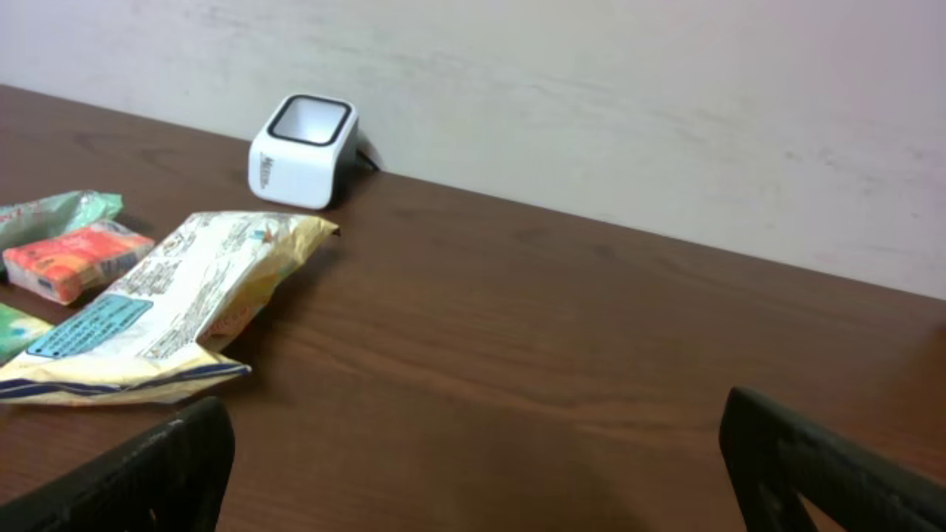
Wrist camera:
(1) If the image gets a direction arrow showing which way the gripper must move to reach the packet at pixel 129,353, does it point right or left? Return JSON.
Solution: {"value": "left"}
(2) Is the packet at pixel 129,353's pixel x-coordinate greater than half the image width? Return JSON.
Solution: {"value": "no"}
